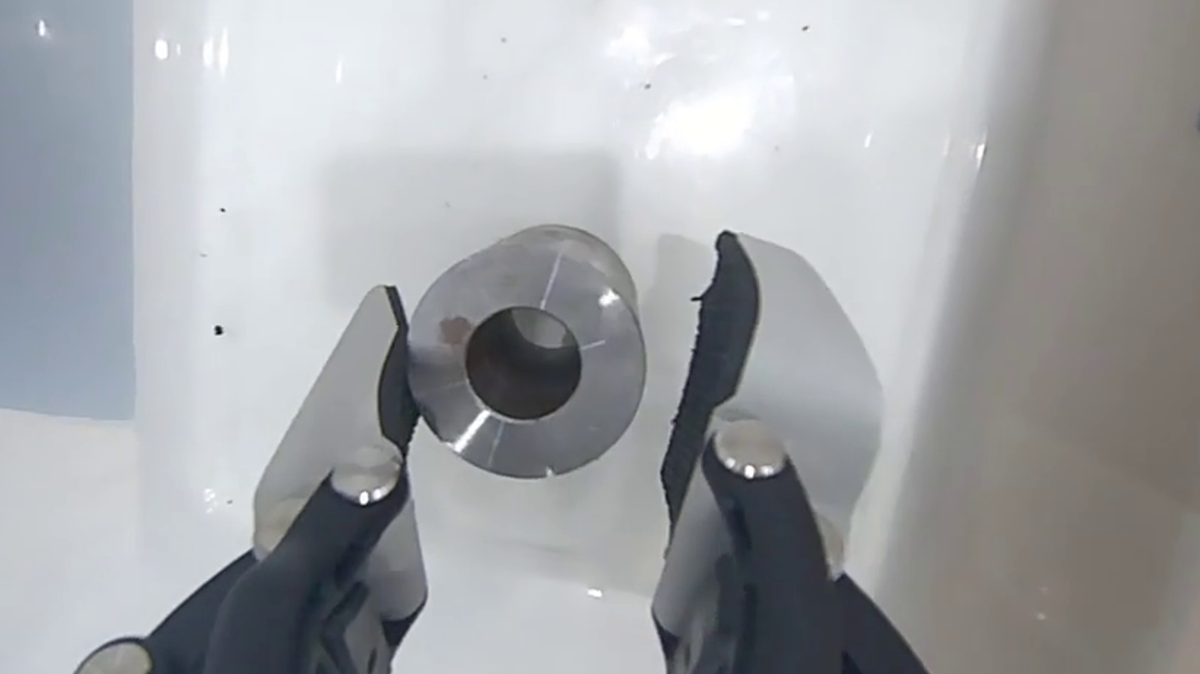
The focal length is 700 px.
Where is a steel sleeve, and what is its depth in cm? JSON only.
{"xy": [521, 374], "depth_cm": 11.6}
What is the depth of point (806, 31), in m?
0.140
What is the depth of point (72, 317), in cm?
17.8
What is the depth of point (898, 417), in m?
0.152
